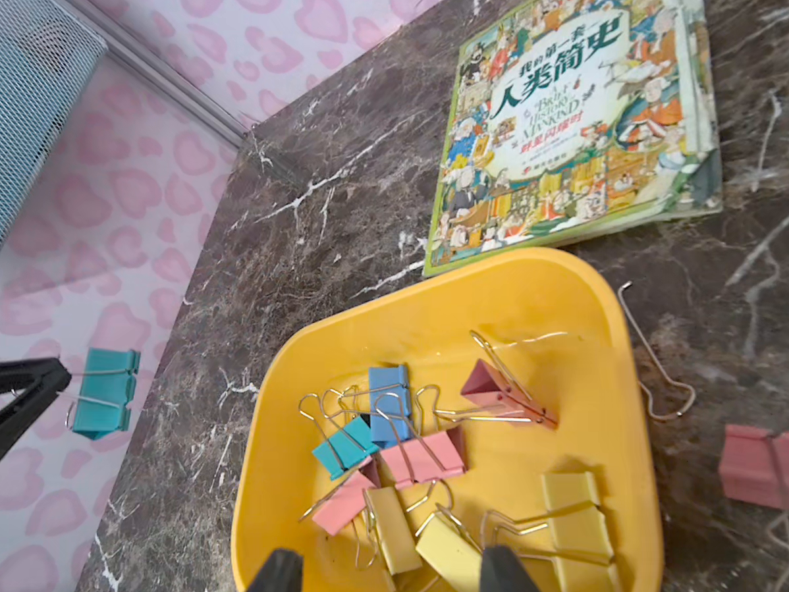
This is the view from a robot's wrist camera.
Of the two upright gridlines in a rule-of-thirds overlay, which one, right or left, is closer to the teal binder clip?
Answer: left
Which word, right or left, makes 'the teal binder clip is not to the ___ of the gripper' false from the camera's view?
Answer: left
